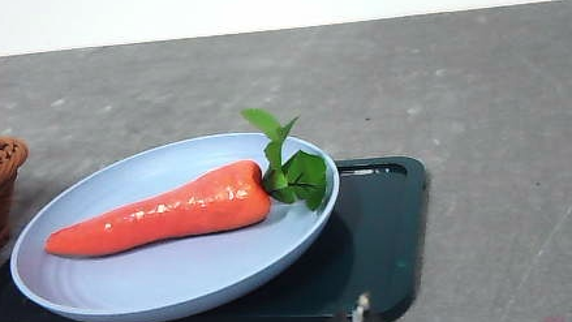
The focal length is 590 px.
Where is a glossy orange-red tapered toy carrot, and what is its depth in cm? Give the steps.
Position in the image: (228, 198)
Edge pixels: (57, 255), (262, 186)
Size in the image = √((262 - 57)² + (255 - 186)²) = 216 px
Physical size ≈ 13.4 cm
Depth = focal length · physical size / size in the image = 590 · 13.4 / 216 = 36.6 cm
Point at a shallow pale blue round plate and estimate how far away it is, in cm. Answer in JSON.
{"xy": [164, 280], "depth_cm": 34.8}
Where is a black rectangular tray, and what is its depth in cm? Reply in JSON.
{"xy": [366, 250], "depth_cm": 35.0}
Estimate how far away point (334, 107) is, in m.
0.549
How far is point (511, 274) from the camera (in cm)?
32.1
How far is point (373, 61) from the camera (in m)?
0.635
